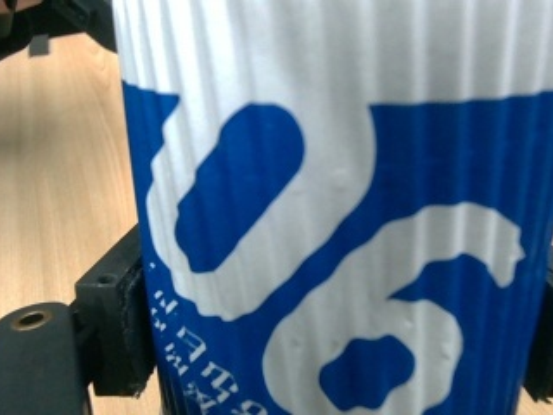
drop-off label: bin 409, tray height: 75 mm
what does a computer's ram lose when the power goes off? the data stored in it
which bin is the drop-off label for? bin 409
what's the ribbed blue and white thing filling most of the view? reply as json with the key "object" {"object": "cup"}
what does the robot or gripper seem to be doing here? it seems to be gripping or reaching around an item to pick it up or move it.
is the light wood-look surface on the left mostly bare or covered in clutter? it looks mostly bare.
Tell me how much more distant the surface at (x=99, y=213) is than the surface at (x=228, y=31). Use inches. 9.1 inches.
